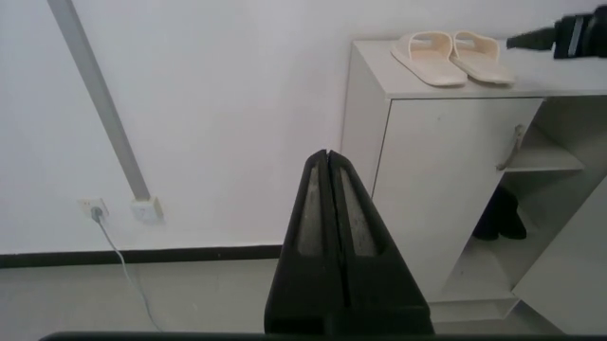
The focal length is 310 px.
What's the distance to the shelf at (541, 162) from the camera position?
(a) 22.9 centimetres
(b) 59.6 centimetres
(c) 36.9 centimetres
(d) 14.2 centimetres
b
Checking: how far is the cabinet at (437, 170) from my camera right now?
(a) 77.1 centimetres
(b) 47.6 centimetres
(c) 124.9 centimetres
b
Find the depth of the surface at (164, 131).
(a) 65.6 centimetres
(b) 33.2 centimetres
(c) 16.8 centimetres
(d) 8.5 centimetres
a
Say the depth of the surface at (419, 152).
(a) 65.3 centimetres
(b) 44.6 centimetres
b
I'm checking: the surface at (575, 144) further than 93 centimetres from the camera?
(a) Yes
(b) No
b
